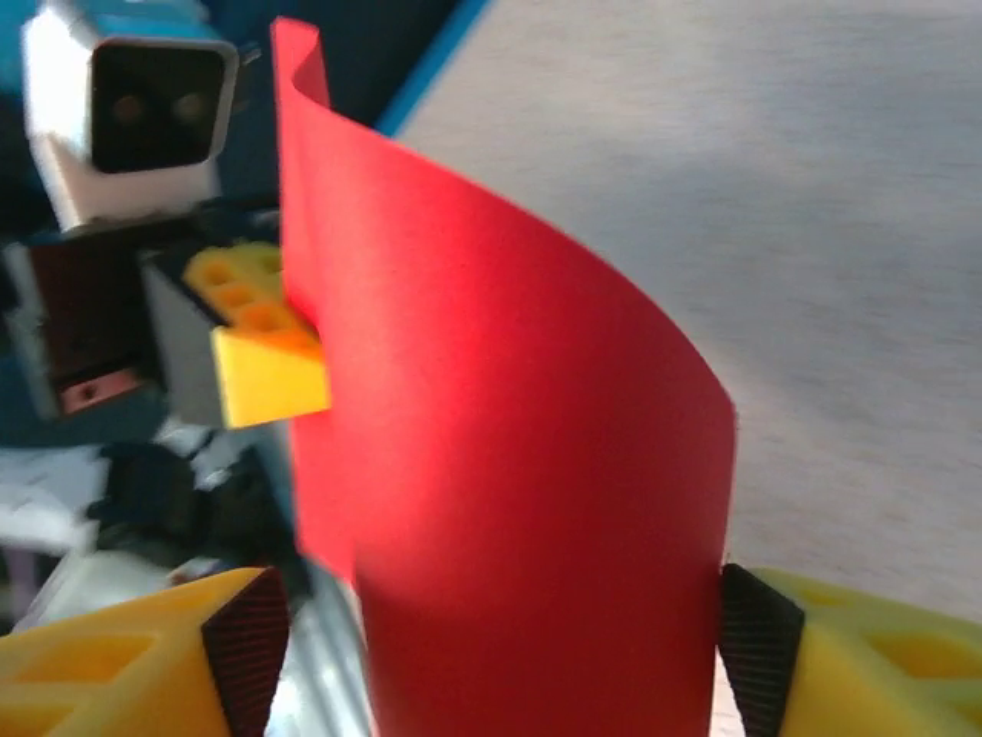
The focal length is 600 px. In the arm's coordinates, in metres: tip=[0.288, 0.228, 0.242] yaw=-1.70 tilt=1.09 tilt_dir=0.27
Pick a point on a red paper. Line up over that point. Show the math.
Red paper: pixel (516, 467)
Spot straight below the gripper: (502, 597)
Offset right in the picture ≈ 0.016 m
Offset up in the picture ≈ 0.013 m
Picture right, in the arm's axes = (cos(yaw), sin(yaw)) = (cos(-1.70), sin(-1.70)) = (-0.129, -0.992)
Picture up, in the arm's axes = (-sin(yaw), cos(yaw)) = (0.992, -0.129)
Move = offset right * picture right + offset up * picture up = 0.016 * (-0.129, -0.992) + 0.013 * (0.992, -0.129) = (0.011, -0.018) m
New position = tip + move = (0.288, 0.228) + (0.011, -0.018) = (0.299, 0.210) m
Distance to move = sqrt(0.011^2 + (-0.018)^2) = 0.021 m
Lined up to begin with (within 0.02 m)? 0.021 >= 0.02, so no
